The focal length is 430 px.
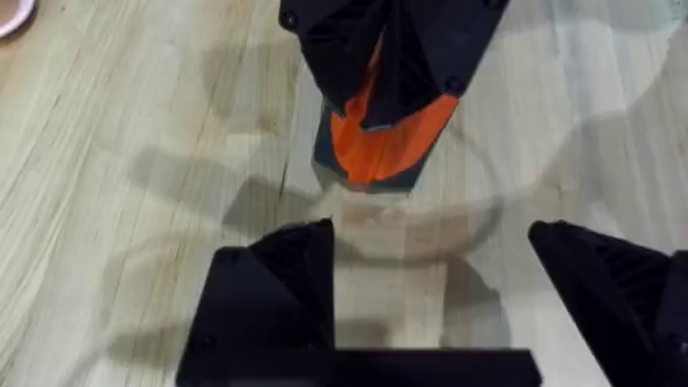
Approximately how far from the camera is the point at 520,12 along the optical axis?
1.330 ft

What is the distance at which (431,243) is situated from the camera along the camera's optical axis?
0.305 m

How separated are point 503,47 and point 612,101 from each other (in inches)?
4.09

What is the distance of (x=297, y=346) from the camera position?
0.124m

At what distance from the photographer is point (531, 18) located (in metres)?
0.405

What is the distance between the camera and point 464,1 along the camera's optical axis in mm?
158

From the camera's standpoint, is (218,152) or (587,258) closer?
(587,258)

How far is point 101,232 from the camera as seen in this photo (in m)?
0.278

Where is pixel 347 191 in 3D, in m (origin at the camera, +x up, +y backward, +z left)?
(0.002, -0.312, -0.002)

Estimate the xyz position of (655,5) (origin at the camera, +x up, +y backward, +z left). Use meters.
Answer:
(0.185, -0.433, -0.307)

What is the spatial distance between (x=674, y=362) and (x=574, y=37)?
1.167 feet

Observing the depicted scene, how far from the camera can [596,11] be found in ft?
1.376

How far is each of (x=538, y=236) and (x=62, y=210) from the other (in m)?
0.285

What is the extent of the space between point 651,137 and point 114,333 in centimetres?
43.3

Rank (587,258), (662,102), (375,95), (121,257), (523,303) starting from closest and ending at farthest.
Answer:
(587,258) < (375,95) < (121,257) < (523,303) < (662,102)

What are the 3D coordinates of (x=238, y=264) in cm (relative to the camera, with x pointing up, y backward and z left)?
(-2.5, -15.3, 3.8)

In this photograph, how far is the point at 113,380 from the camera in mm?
245

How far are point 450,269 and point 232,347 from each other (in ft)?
0.676

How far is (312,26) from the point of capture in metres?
0.184

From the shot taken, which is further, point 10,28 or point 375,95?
point 10,28

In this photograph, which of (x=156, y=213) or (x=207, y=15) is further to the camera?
(x=207, y=15)

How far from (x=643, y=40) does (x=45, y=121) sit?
0.514 m

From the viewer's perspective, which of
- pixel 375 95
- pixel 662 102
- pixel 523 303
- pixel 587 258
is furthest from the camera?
pixel 662 102
